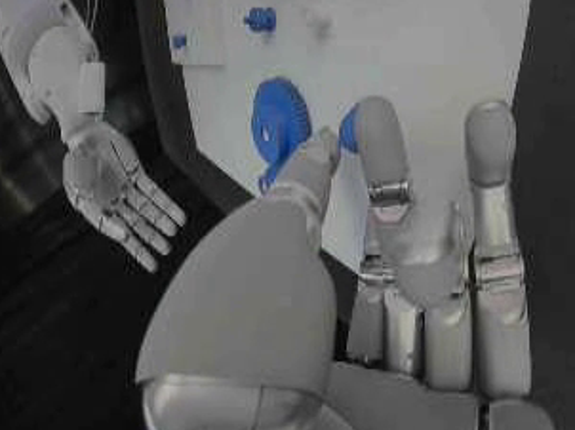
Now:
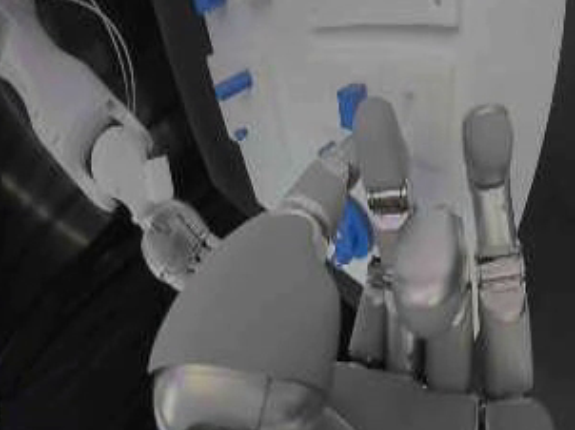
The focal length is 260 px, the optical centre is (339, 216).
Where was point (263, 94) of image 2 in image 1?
out of view
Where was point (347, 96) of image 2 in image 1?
out of view
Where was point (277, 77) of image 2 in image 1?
out of view
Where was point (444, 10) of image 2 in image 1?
out of view
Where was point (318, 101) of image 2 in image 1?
out of view
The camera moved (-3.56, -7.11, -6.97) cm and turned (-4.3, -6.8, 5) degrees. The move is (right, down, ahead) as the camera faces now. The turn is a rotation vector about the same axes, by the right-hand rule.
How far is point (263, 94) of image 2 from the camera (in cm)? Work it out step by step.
In image 1: out of view, so can't triangulate
Depth by eye ≈ 24.1 cm
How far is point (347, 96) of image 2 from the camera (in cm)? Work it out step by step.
In image 1: out of view, so can't triangulate
Depth by eye ≈ 15.2 cm
